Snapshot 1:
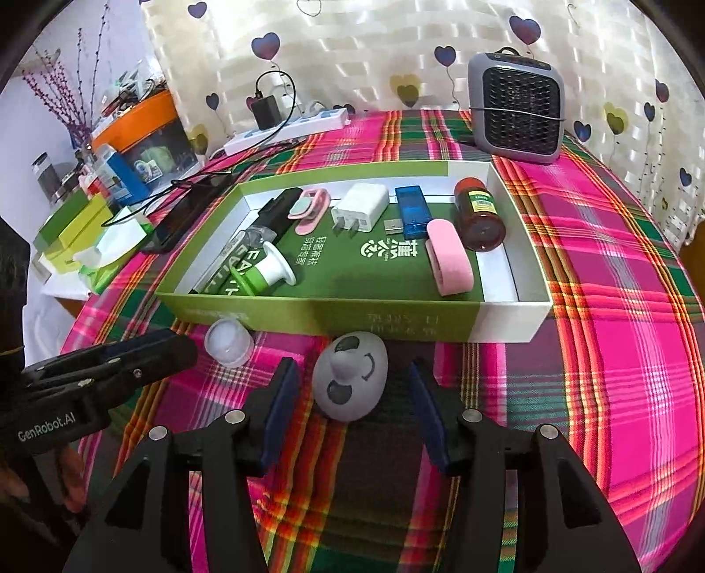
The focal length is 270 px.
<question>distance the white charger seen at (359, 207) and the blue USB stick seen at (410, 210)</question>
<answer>3.7 centimetres</answer>
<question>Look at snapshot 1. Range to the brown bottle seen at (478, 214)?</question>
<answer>14.7 centimetres</answer>
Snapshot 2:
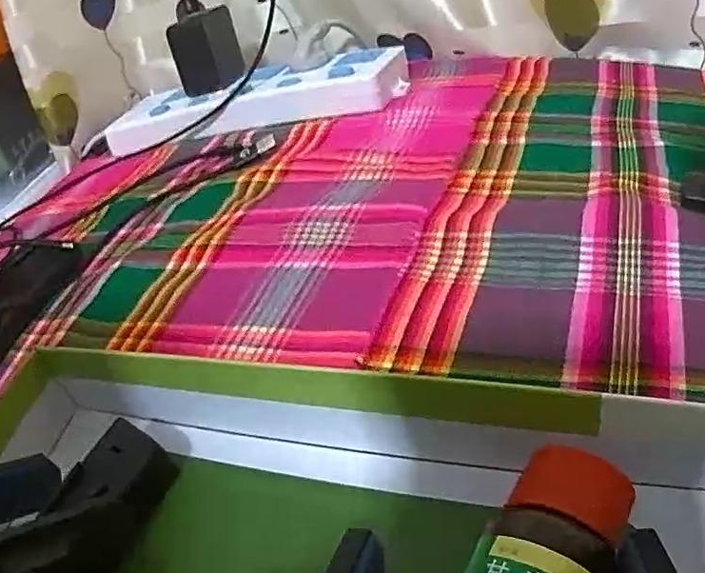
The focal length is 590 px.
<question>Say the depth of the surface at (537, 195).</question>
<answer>25.4 centimetres</answer>
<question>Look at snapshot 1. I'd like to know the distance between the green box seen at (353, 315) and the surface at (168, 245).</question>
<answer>25.8 centimetres</answer>
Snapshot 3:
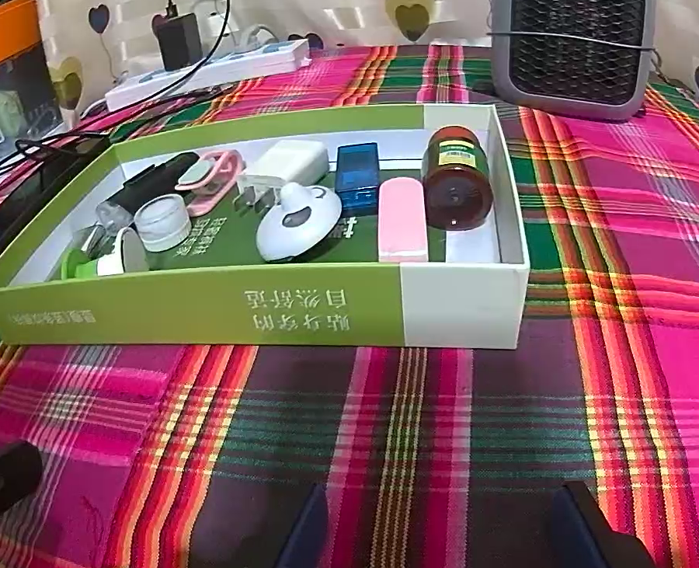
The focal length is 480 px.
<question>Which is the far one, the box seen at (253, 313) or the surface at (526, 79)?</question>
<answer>the surface at (526, 79)</answer>
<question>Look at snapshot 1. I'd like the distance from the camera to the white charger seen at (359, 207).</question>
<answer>18.9 centimetres</answer>
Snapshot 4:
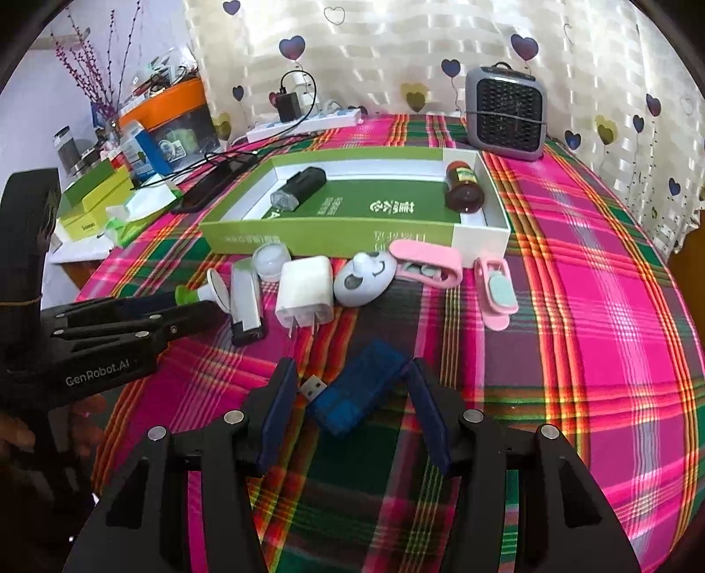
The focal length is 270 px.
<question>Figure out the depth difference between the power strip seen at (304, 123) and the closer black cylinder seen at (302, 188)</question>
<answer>22.2 centimetres</answer>
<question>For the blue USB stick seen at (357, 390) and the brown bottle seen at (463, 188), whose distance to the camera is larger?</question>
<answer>the brown bottle</answer>
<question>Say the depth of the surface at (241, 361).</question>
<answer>15.0 centimetres</answer>
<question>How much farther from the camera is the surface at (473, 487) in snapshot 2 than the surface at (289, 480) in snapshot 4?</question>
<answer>4.2 centimetres</answer>
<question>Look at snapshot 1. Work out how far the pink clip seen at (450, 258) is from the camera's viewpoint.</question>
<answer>13.9 centimetres</answer>
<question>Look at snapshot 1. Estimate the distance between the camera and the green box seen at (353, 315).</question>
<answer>12.7 centimetres</answer>
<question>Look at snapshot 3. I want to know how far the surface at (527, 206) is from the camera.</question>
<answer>21.8 centimetres</answer>
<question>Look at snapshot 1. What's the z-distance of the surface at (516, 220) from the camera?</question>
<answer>13.8 centimetres</answer>
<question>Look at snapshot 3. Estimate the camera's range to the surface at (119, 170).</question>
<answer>28.9 centimetres</answer>
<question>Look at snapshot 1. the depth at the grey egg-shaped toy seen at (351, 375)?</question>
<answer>11.2 centimetres</answer>
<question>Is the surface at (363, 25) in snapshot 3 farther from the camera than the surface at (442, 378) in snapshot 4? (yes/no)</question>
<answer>yes</answer>
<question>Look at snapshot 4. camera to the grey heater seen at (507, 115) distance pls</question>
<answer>24.7 centimetres</answer>
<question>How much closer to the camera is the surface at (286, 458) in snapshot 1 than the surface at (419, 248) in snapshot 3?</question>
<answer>5.3 centimetres</answer>
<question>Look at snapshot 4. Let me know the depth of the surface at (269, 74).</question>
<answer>46.9 centimetres</answer>
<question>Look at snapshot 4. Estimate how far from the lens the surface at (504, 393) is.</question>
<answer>11.4 centimetres</answer>
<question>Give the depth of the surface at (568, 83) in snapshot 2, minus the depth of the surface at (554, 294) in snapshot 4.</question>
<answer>22.0 centimetres</answer>
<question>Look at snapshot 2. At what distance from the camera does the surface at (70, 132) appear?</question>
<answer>50.6 centimetres</answer>
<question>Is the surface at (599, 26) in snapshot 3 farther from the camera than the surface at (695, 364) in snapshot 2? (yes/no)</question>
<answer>yes</answer>
